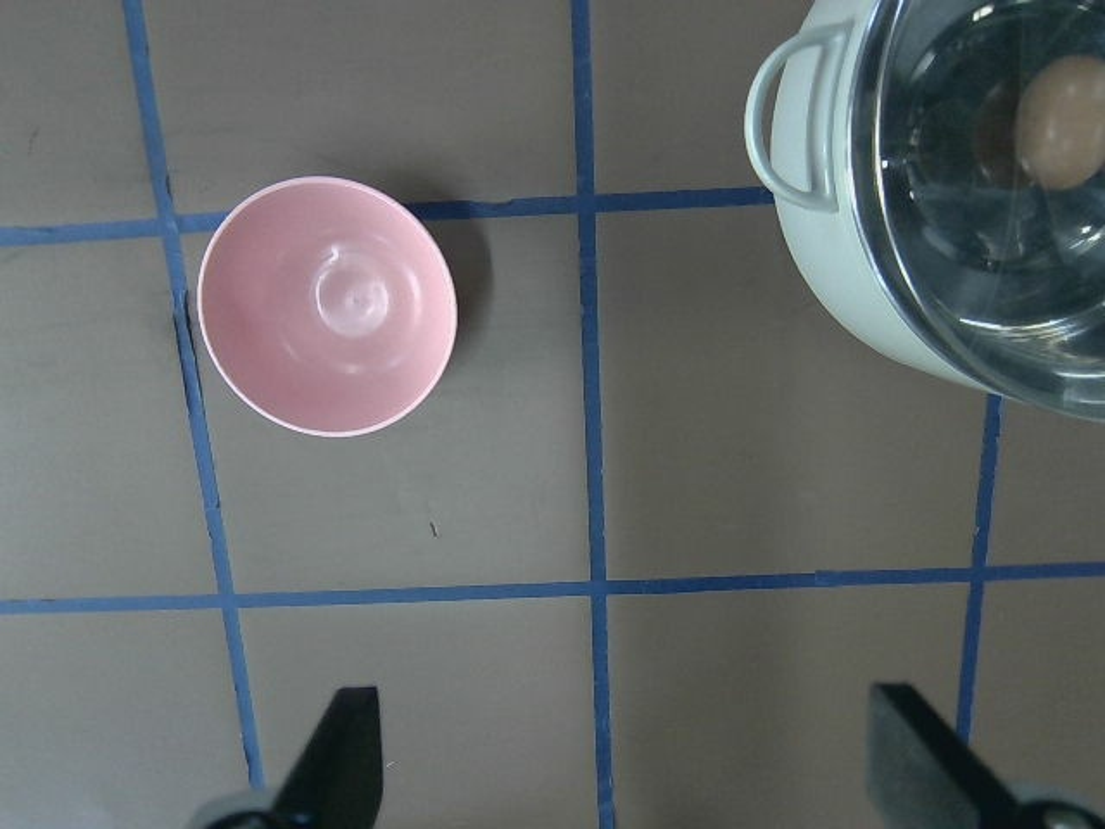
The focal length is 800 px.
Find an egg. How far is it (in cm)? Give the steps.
Pixel: (1060, 111)
Endpoints: (1060, 59), (1060, 189)
Span in the image = 189 - 59 = 130 px
Physical span ≈ 5.8 cm
Distance = focal length × physical span / span in the image = 800 × 5.8 / 130 = 35.7 cm
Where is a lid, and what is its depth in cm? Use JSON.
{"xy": [976, 120], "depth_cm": 38.4}
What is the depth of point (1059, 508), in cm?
49.0
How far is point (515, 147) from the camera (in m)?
0.44
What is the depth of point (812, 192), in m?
0.34
